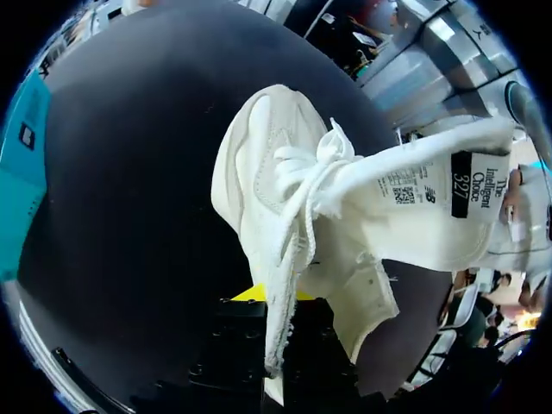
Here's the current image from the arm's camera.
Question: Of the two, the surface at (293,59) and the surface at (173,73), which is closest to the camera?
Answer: The surface at (173,73)

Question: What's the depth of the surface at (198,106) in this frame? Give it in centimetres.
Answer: Around 21.0 centimeters

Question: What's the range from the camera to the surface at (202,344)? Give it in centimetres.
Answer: Around 16.8 centimeters

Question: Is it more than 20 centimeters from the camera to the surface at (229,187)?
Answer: No

